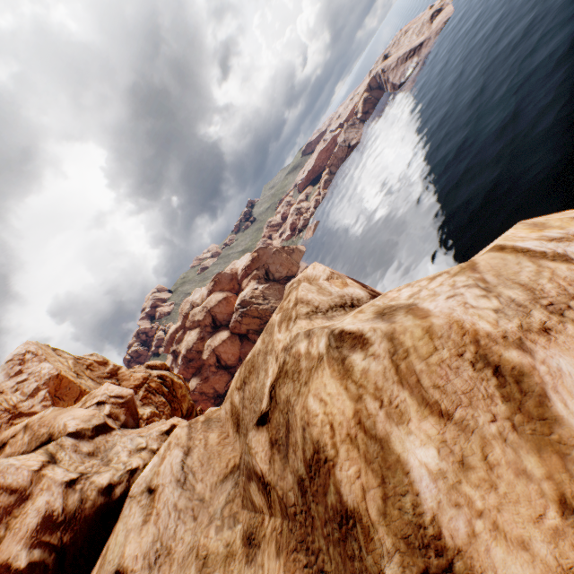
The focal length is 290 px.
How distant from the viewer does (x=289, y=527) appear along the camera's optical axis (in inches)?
98.3

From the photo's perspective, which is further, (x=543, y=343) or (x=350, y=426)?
(x=350, y=426)

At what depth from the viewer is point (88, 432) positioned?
26.9ft

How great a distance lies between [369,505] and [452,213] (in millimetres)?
56793

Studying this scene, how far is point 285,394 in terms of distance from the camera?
2984 millimetres

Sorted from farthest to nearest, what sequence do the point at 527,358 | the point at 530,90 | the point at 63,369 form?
the point at 530,90
the point at 63,369
the point at 527,358

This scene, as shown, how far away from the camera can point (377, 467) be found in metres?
1.78

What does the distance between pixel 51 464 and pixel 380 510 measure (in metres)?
8.21

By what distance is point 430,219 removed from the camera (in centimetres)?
5419

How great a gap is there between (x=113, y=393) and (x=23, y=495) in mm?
6272

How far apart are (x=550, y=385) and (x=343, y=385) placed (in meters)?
1.20

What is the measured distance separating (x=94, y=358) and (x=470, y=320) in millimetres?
52255

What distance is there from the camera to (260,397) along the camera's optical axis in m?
3.70

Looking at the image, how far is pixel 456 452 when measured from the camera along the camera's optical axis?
150cm

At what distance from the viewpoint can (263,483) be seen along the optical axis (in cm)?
302

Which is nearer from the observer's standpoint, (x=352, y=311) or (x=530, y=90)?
(x=352, y=311)

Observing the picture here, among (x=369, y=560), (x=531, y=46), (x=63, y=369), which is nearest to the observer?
(x=369, y=560)

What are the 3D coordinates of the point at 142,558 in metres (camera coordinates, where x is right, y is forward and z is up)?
(-1.92, 3.80, -3.59)

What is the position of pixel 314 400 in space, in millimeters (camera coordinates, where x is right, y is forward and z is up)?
(229, 2404, -950)

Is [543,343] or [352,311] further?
[352,311]

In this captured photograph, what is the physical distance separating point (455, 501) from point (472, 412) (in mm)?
439

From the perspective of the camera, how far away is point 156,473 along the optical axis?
4723 millimetres

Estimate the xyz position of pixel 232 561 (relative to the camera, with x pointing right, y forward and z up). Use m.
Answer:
(-0.59, 3.11, -2.98)
